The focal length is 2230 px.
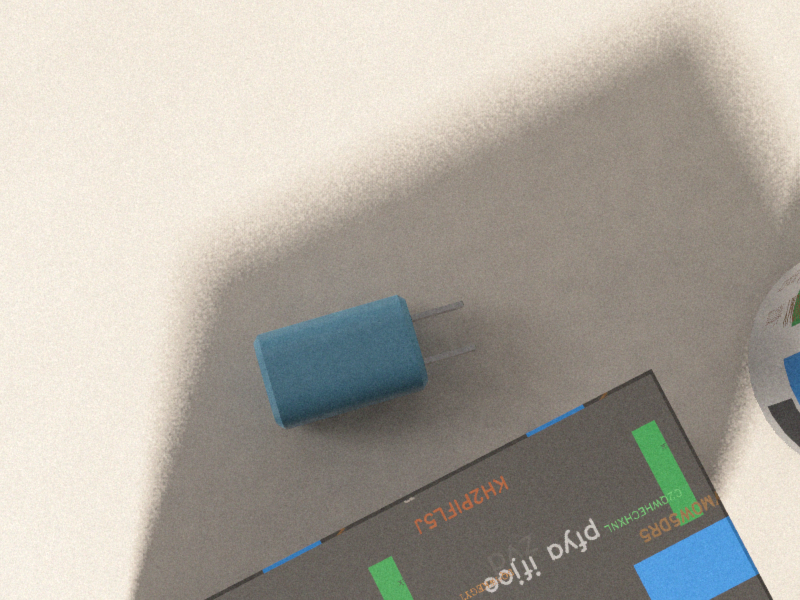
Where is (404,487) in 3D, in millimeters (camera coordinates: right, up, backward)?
(1, -53, -636)

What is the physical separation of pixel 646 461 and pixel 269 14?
0.876ft

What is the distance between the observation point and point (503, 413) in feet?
2.093

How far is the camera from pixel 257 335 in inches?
24.38

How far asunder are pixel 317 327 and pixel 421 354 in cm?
3.0

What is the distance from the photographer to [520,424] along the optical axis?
2.092ft

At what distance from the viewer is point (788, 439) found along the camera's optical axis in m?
0.624

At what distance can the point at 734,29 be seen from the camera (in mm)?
650

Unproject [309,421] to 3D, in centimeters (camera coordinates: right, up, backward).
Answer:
(-2.5, -3.4, -62.2)

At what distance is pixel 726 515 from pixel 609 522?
0.022m

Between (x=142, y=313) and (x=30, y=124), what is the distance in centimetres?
6.4

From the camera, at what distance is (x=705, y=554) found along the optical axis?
422mm

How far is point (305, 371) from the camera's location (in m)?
0.611

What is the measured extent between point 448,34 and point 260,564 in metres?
0.163

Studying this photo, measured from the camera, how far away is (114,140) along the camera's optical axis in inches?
25.43

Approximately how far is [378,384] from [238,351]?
4.9 centimetres

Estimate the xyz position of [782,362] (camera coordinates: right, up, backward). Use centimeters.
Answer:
(10.0, -1.6, -58.0)

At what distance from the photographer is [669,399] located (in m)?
0.638

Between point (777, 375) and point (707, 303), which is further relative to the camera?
point (707, 303)

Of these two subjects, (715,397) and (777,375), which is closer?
(777,375)
